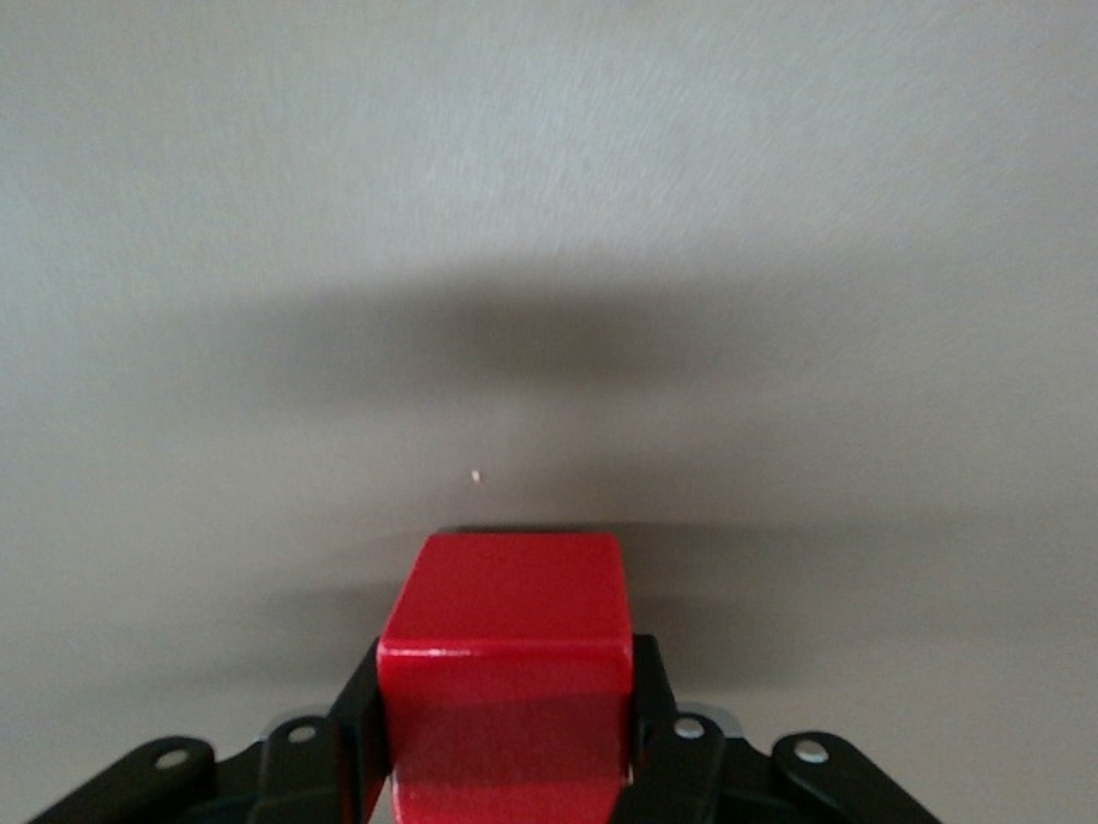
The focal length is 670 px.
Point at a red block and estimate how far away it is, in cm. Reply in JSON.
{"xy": [505, 651], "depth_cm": 12.5}
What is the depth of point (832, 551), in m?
0.17
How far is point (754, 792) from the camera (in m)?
0.10
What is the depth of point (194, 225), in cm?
15.5
